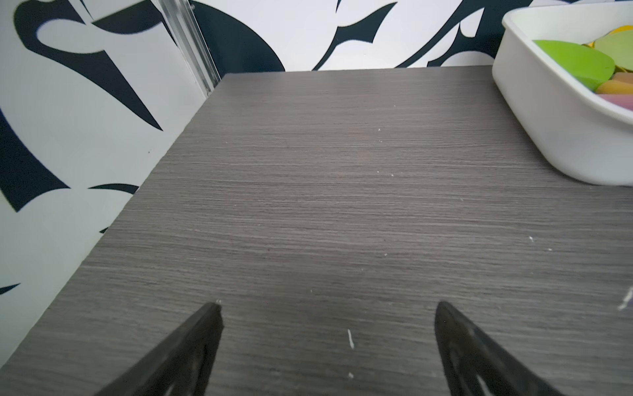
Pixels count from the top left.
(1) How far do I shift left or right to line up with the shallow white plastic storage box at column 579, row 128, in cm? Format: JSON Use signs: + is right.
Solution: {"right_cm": 20.0}
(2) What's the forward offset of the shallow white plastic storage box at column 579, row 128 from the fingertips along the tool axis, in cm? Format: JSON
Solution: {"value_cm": 11.1}
